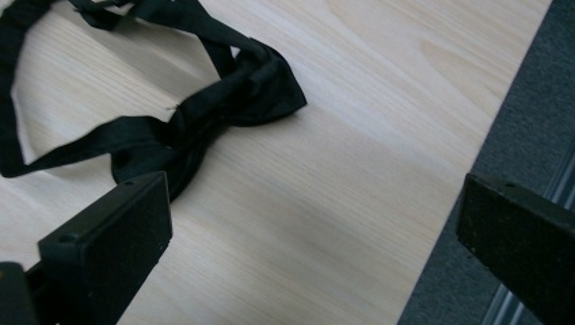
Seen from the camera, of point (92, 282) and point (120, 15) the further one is point (120, 15).
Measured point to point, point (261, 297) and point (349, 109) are 4.3 inches apart.
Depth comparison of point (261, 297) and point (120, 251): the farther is point (261, 297).
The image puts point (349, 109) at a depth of 6.3 inches.
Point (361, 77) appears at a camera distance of 6.4 inches.
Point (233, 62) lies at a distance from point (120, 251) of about 4.6 inches.
